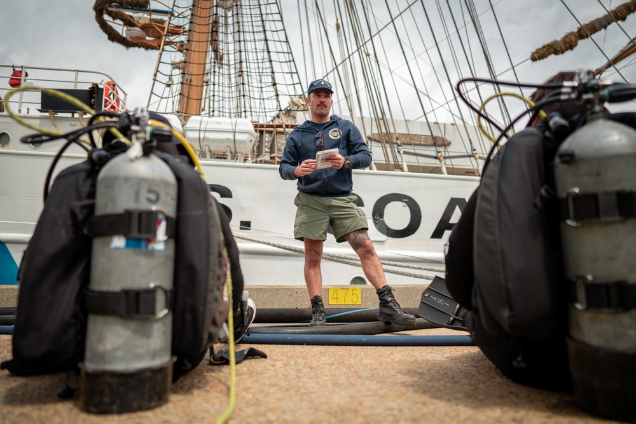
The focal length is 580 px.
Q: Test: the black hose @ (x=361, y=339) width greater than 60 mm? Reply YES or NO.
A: NO.
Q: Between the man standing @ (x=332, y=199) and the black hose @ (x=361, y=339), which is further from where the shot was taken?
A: man standing
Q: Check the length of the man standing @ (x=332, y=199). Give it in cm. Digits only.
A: 153.1
